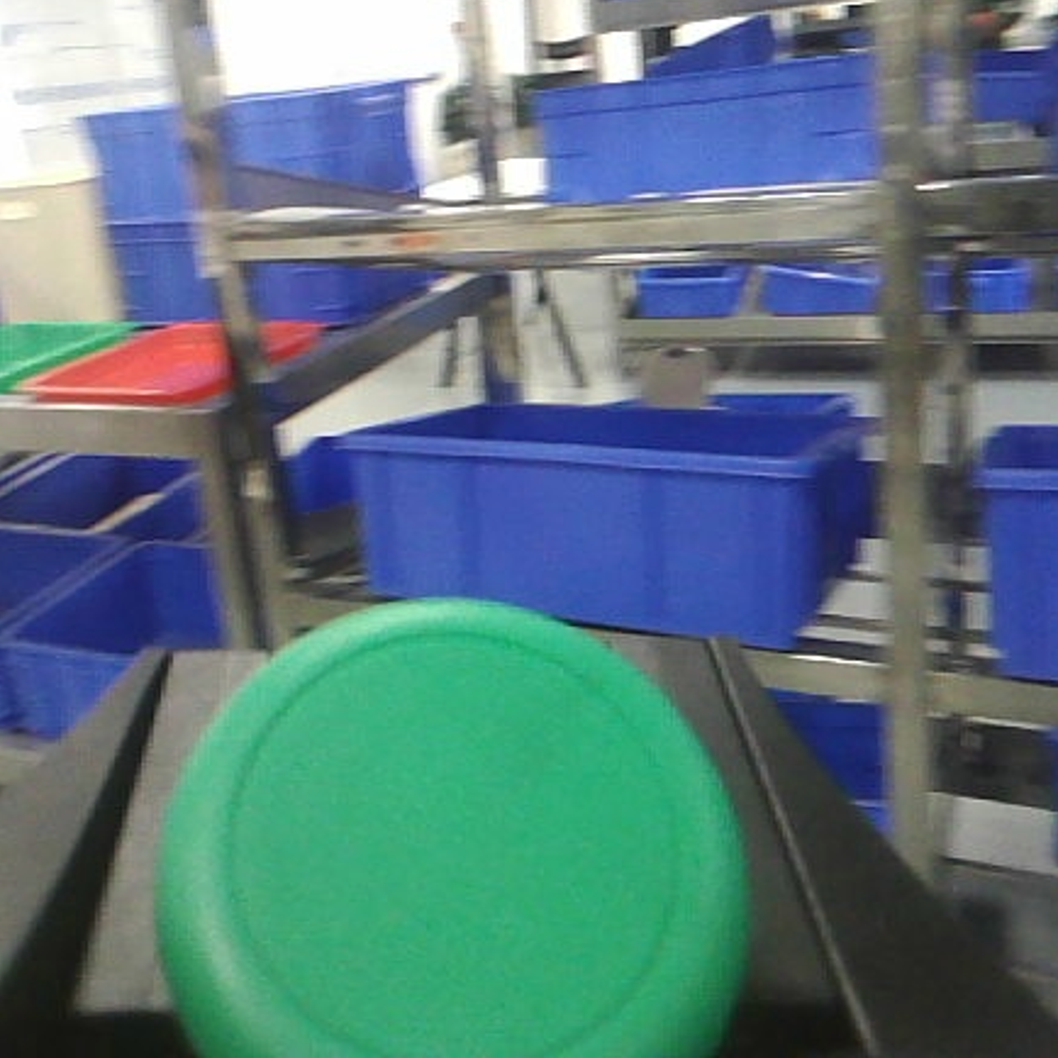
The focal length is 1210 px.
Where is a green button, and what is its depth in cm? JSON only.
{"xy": [452, 837], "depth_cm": 7.9}
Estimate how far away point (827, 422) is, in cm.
130.3
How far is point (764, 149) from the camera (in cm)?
136.7
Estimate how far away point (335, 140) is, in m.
1.644
